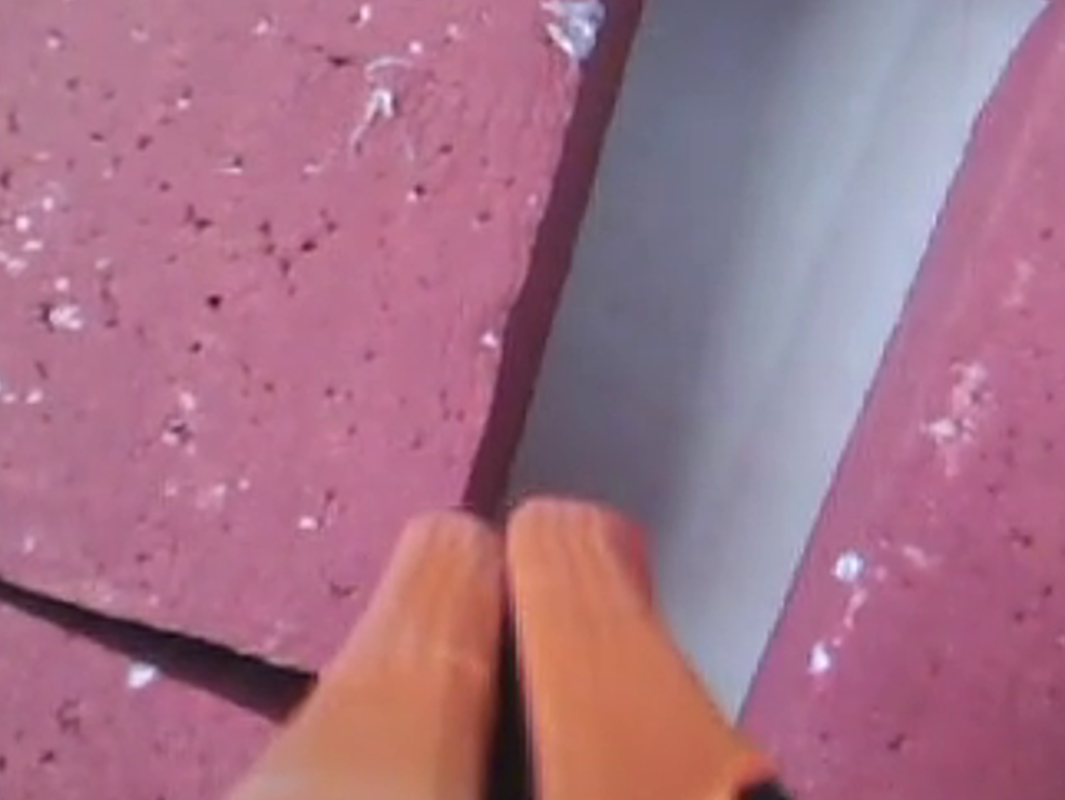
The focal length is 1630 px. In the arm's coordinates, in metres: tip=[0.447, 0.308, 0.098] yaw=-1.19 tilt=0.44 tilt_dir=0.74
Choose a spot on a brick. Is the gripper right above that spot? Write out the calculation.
Brick: at (38, 120)
Going straight down, the gripper lands at: (628, 473)
Gap right in the picture: about -0.069 m
Gap up in the picture: about 0.045 m
Picture right, in the arm's axes = (cos(yaw), sin(yaw)) = (cos(-1.19), sin(-1.19)) = (0.372, -0.928)
Picture up, in the arm's axes = (-sin(yaw), cos(yaw)) = (0.928, 0.372)
Move = gap right * picture right + gap up * picture up = -0.069 * (0.372, -0.928) + 0.045 * (0.928, 0.372) = (0.016, 0.081) m
Target = tip + move = (0.447, 0.308) + (0.016, 0.081) = (0.463, 0.389) m
Distance to move = sqrt(0.016^2 + 0.081^2) = 0.083 m
Lined up (within 0.02 m)? 0.083 >= 0.02, so no
